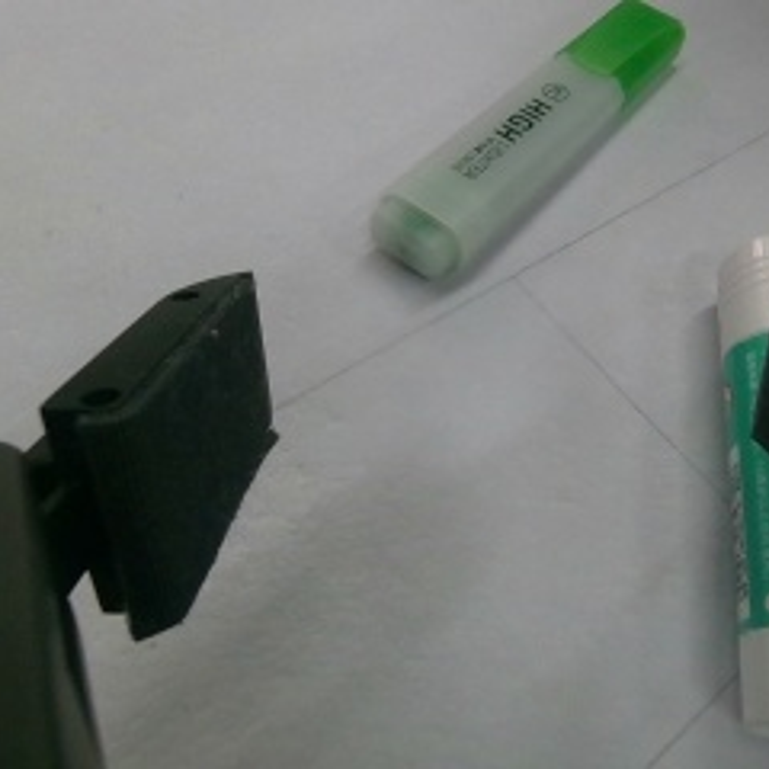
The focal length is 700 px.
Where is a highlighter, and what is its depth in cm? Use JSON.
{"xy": [446, 213], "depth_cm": 15.4}
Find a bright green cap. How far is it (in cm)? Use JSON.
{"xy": [626, 49], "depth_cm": 19.3}
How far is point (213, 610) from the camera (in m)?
0.12
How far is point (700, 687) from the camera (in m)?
0.12
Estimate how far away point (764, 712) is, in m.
0.11
